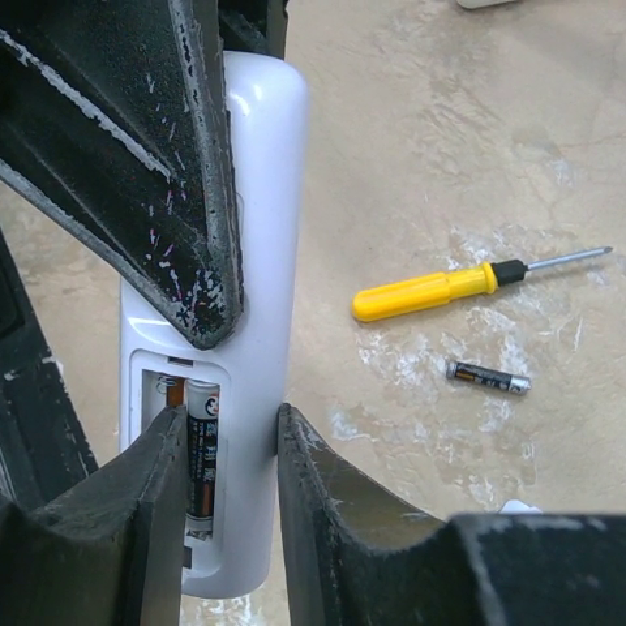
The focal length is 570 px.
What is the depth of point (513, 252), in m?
0.339
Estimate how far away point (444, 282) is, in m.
0.324
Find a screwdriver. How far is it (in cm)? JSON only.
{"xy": [425, 292], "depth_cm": 32.6}
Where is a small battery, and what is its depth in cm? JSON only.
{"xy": [494, 378], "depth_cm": 30.5}
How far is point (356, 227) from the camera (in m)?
0.374
